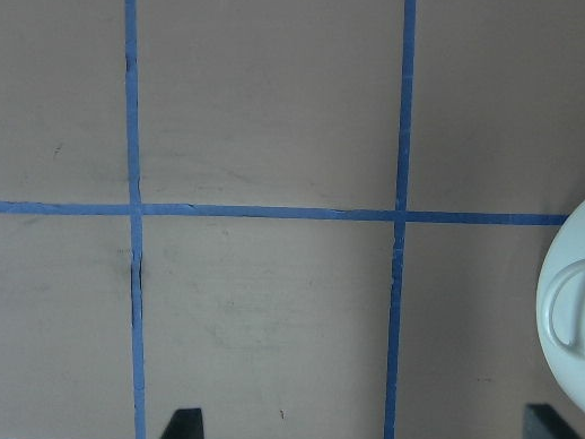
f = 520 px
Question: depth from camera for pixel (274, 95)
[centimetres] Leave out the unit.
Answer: 46.0

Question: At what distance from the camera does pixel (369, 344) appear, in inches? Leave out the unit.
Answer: 18.9

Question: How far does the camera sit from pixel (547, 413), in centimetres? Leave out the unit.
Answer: 13.2

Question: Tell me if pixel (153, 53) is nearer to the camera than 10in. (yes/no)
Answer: no

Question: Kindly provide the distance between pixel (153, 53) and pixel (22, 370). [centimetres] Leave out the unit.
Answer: 32.4

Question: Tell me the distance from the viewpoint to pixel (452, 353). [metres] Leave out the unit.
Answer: 0.476

